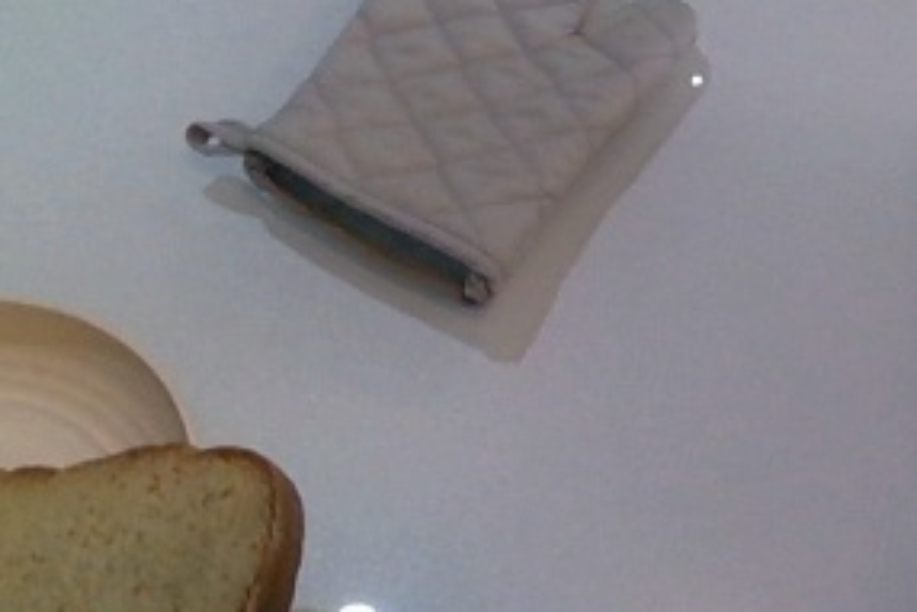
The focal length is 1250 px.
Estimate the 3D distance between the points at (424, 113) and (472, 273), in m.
0.10
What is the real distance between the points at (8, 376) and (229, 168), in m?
0.15
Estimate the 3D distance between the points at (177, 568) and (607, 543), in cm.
16.1
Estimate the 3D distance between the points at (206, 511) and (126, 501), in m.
0.04
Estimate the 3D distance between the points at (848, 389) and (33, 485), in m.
0.32
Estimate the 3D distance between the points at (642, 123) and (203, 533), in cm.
30.8
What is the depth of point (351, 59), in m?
0.61
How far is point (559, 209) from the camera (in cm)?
56.4
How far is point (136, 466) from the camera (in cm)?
43.4
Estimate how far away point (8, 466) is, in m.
0.46
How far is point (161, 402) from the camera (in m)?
0.49
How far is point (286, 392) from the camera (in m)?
0.53
